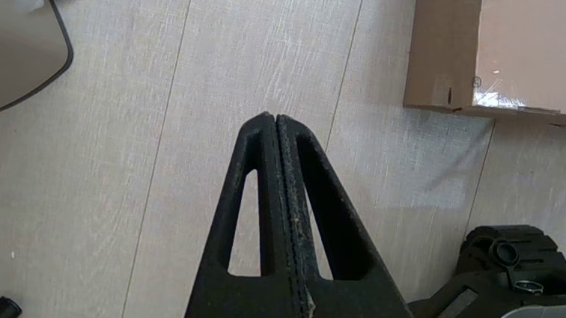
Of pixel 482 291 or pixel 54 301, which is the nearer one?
pixel 482 291

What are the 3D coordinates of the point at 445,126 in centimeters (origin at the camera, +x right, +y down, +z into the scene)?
(21.5, -4.5, 67.9)

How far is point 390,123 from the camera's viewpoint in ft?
2.20

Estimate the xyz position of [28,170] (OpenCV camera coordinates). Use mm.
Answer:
(-341, 16, 619)

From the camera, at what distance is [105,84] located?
0.62 meters

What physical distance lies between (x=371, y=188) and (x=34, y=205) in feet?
1.50

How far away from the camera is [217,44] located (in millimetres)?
629

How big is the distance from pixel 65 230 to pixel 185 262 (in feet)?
0.55

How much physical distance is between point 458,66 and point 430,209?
236mm

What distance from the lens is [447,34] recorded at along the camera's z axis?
1.826ft

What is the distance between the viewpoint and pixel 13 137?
610mm

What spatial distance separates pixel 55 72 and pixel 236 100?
233 millimetres

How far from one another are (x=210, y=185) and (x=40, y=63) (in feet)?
0.86

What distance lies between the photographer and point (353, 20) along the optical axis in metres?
0.65

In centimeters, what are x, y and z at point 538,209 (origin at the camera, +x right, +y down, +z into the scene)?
(34.8, 6.9, 70.7)

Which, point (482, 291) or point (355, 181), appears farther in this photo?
point (355, 181)

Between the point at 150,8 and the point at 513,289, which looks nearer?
the point at 513,289

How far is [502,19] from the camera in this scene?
19.38 inches

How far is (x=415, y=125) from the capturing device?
67.5 cm

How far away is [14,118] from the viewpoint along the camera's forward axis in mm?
606

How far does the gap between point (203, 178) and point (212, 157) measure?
0.03 meters
